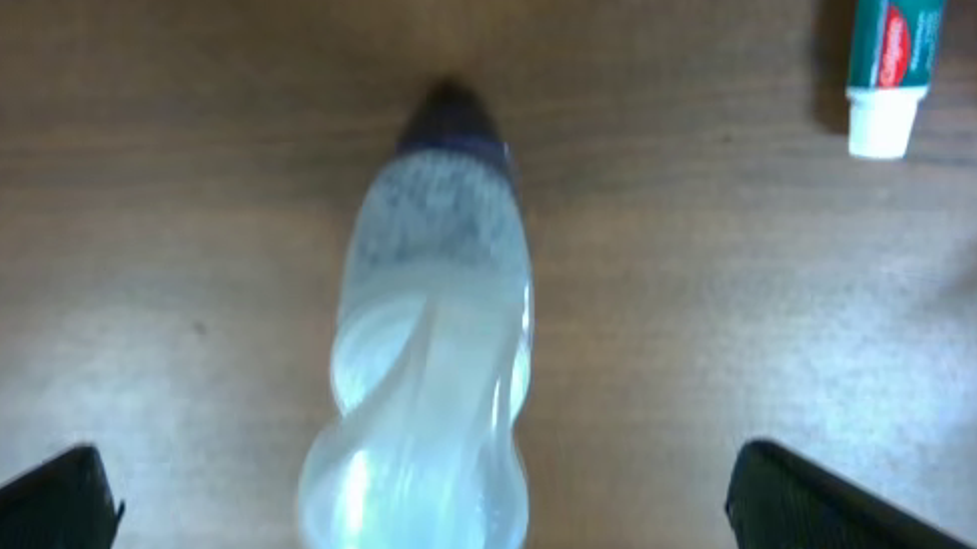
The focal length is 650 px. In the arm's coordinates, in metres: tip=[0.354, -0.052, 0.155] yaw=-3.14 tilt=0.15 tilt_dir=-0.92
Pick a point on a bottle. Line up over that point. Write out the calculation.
Bottle: pixel (411, 485)
Going straight down, the gripper lands at: (424, 463)
Gap right in the image ≈ -0.002 m
Gap up in the image ≈ -0.003 m
Image right, in the arm's axes = (cos(yaw), sin(yaw)) = (cos(-3.14), sin(-3.14)) = (-1.000, -0.002)
Image up, in the arm's axes = (-sin(yaw), cos(yaw)) = (0.002, -1.000)
Move = gap right × image right + gap up × image up = -0.002 × (-1.000, -0.002) + (-0.003) × (0.002, -1.000) = (0.002, 0.003) m
Goal = tip + move = (0.354, -0.052) + (0.002, 0.003) = (0.356, -0.049) m
Length of the move = √(0.002² + 0.003²) = 0.004 m
Lined up before the move (within 0.02 m)? 0.004 < 0.02, so yes
